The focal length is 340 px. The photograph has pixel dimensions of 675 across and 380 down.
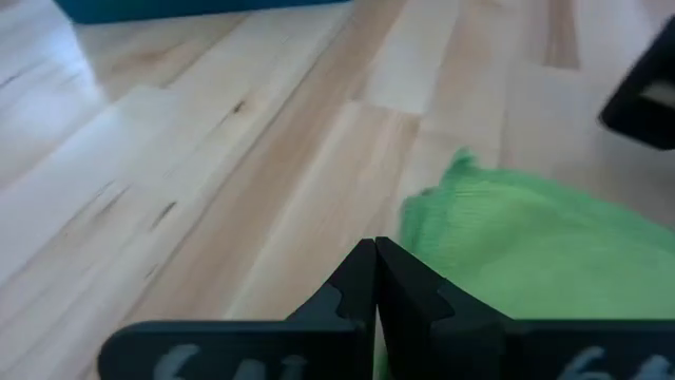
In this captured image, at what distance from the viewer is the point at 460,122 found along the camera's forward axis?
0.188 m

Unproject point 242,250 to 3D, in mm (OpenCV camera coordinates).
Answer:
(-40, 23, 140)

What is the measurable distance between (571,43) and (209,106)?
0.824 feet

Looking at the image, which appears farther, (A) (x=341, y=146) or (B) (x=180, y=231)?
(A) (x=341, y=146)

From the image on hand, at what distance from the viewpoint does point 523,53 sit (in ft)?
0.766

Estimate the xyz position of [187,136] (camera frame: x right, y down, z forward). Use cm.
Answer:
(-8.3, -3.1, 18.3)

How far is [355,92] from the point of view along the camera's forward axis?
20.6 cm

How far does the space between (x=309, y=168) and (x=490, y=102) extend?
115 mm

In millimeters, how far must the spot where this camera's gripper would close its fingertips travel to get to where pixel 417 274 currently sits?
33

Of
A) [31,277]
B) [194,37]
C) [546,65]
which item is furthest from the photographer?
[194,37]

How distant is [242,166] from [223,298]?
6.8 cm

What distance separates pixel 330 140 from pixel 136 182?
9.7 centimetres

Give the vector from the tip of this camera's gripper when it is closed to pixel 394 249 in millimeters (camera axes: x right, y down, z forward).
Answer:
(5, -3, -15)

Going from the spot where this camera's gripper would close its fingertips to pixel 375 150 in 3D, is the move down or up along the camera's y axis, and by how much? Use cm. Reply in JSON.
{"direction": "up", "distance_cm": 4.1}

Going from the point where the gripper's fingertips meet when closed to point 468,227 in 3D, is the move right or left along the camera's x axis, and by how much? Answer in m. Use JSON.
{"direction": "right", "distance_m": 0.042}

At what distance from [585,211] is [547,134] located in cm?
5.2

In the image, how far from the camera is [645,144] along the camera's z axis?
0.171 metres

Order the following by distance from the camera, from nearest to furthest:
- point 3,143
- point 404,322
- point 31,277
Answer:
point 404,322 → point 31,277 → point 3,143

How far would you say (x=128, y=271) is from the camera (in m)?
0.134

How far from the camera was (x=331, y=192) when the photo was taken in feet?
0.519

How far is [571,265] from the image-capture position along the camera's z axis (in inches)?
5.12

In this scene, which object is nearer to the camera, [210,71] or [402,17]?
[210,71]

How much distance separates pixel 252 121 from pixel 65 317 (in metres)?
0.120

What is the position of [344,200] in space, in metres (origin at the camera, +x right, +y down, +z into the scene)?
(0.002, 0.003, 0.155)

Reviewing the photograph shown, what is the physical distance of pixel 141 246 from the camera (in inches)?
5.56

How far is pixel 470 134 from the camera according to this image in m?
0.182

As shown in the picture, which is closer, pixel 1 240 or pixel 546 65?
pixel 1 240
